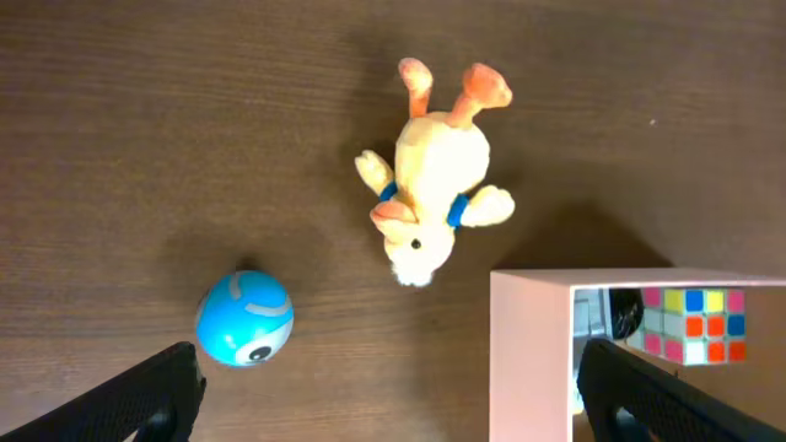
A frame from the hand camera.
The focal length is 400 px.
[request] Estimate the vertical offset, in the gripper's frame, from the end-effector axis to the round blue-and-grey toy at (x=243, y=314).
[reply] down 8.0 cm
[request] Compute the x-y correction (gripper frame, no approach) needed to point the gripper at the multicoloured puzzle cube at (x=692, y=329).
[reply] right 22.2 cm; down 12.9 cm
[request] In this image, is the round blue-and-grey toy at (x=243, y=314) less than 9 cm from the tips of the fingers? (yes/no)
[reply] no
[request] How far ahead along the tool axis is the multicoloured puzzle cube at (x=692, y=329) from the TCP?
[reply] about 15.8 cm
